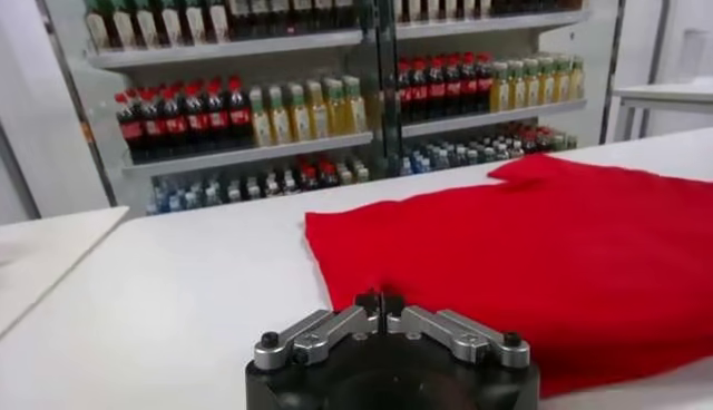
- the spot at 558,162 camera distance: 60 centimeters
- distance from camera to the spot at 618,94: 141 centimeters
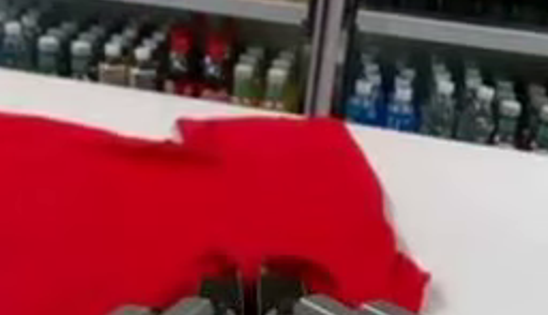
- the spot at 292,189 camera distance: 52 centimeters
- distance from camera to the spot at 534,114: 148 centimeters
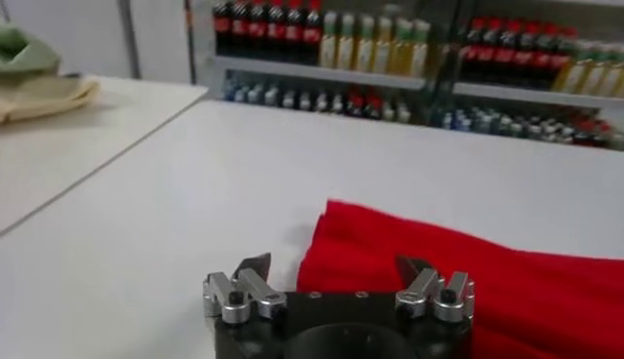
- the spot at 252,64 camera distance: 129 centimeters
- distance from camera to the spot at 389,235: 29 centimeters
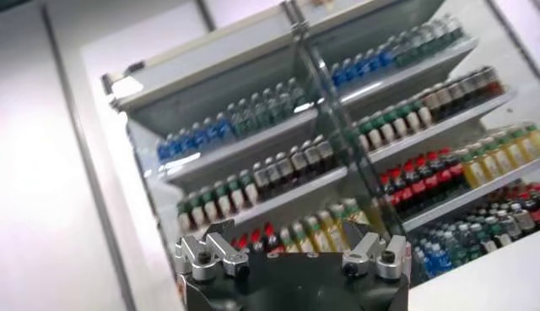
- the spot at 174,201 camera distance: 146 centimeters
- distance from camera to the spot at 419,96: 147 centimeters
